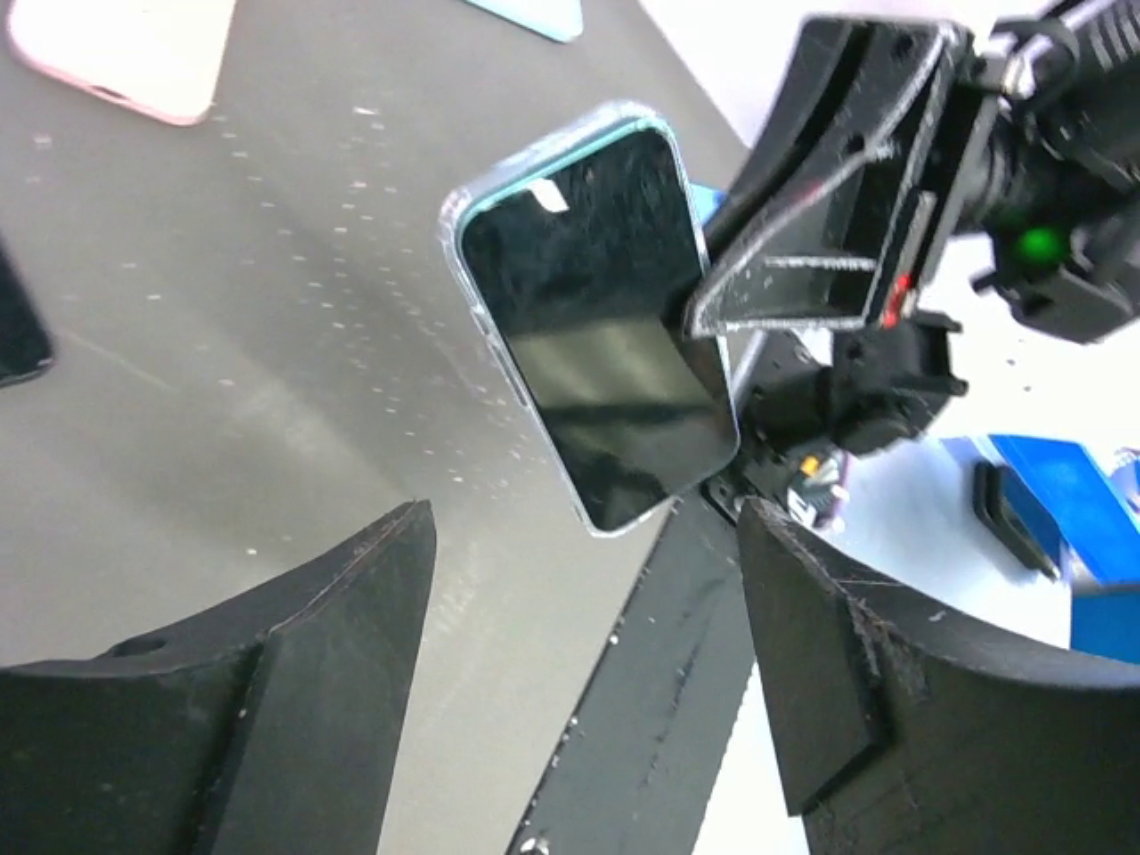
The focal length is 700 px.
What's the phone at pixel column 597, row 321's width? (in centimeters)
7.5
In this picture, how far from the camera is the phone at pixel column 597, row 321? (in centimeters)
22.2
